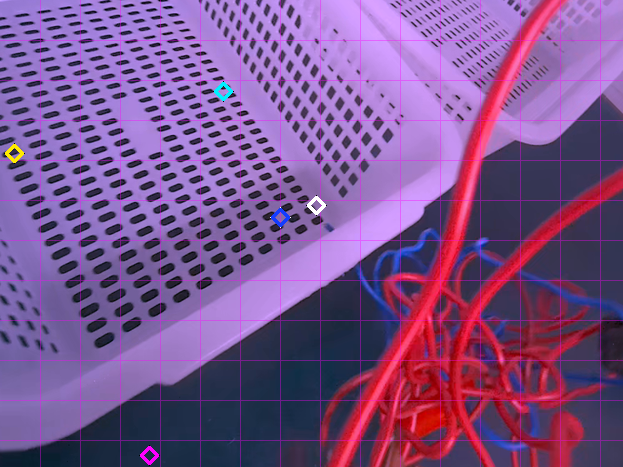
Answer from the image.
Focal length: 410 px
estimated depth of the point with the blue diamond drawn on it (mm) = 296
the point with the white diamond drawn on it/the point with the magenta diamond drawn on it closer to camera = point with the magenta diamond drawn on it
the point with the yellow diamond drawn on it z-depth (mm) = 264
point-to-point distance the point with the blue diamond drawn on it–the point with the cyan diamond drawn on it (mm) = 117
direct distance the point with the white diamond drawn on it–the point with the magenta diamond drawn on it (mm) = 185
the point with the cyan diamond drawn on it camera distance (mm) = 335
